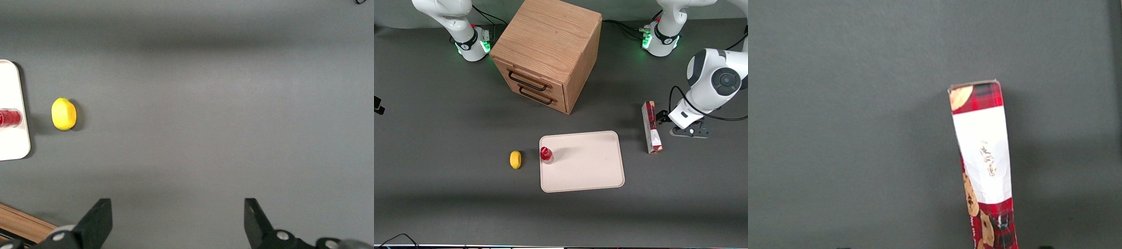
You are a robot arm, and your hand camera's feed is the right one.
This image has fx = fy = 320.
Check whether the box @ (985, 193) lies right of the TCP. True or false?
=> true
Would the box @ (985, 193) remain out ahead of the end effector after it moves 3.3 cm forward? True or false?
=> true
